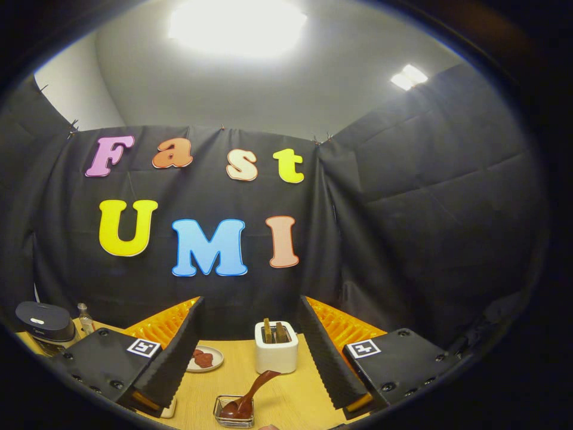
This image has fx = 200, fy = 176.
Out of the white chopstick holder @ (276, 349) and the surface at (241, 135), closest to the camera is the white chopstick holder @ (276, 349).
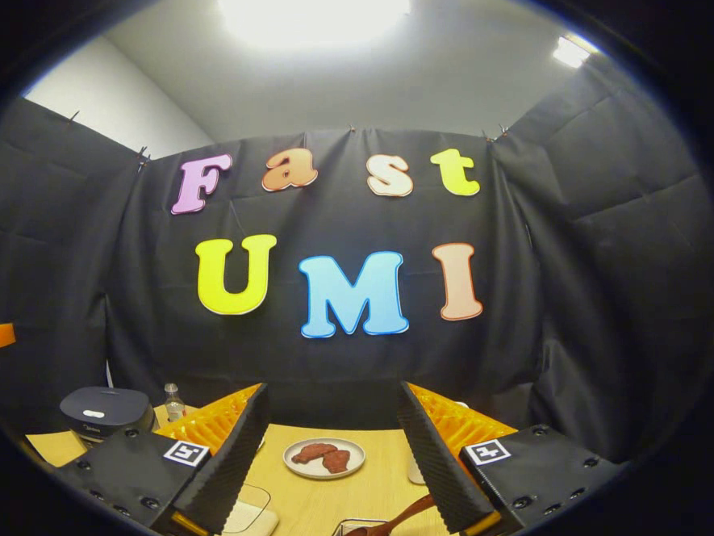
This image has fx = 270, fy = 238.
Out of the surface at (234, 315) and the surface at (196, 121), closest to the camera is the surface at (234, 315).
